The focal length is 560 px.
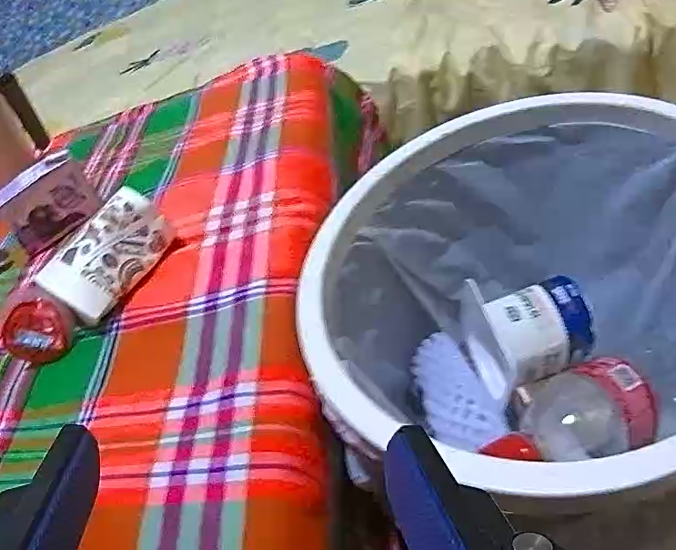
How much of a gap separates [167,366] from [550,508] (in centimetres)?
18.4

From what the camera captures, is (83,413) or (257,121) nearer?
(83,413)

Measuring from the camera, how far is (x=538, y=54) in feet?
2.013

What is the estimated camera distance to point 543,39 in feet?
2.017

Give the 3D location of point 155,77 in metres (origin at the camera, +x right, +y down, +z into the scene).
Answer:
(-0.313, -0.354, 0.910)

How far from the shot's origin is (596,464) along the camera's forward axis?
149 mm

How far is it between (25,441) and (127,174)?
0.847ft

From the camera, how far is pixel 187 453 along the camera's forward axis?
0.702ft

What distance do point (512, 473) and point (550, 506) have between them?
1.7cm

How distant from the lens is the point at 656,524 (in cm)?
16.9

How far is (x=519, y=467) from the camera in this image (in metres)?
0.160

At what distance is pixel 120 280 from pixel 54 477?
221mm

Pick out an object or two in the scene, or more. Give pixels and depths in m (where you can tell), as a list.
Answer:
- blue-capped bottle (539,327): 0.274 m
- clear red-labelled bottle (589,413)
- white bin (561,486): 0.149 m

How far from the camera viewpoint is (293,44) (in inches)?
32.52

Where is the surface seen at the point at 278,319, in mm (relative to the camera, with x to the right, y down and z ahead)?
(-27, 21, 259)

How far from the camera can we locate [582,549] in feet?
0.601

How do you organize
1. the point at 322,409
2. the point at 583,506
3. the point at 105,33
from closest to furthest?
1. the point at 583,506
2. the point at 322,409
3. the point at 105,33

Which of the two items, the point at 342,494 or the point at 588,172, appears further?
the point at 588,172
